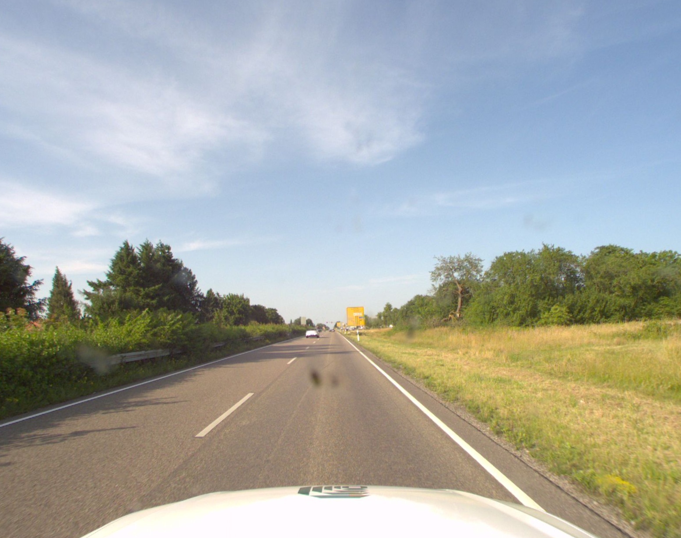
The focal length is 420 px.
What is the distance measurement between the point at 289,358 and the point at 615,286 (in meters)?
42.0

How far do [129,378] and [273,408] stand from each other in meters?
6.80

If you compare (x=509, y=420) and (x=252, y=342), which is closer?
(x=509, y=420)

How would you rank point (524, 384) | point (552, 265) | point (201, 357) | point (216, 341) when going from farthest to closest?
point (552, 265), point (216, 341), point (201, 357), point (524, 384)

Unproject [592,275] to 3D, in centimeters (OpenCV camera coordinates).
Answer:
(2720, 89, 4713)

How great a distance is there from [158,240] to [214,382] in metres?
70.8

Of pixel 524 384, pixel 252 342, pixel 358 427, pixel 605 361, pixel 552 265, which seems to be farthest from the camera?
pixel 552 265

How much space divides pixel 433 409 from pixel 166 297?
56684 mm

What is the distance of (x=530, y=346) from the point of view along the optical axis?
1994cm

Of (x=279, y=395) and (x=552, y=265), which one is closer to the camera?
(x=279, y=395)

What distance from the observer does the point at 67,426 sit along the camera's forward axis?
6.46m

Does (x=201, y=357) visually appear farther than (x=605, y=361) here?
Yes

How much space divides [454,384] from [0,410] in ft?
31.6

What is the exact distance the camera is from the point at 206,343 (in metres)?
19.6

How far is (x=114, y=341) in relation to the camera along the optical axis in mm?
12861

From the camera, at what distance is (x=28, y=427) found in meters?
6.36

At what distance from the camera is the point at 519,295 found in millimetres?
40783

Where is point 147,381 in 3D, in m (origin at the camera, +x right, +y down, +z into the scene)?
(-5.77, 3.31, 12.13)

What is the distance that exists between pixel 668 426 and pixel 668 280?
50.1 meters

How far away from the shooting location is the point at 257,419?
6.72 metres

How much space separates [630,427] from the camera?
19.6 ft

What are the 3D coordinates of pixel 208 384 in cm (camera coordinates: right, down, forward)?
(-371, 317, 1140)

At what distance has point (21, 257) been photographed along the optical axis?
41.0m
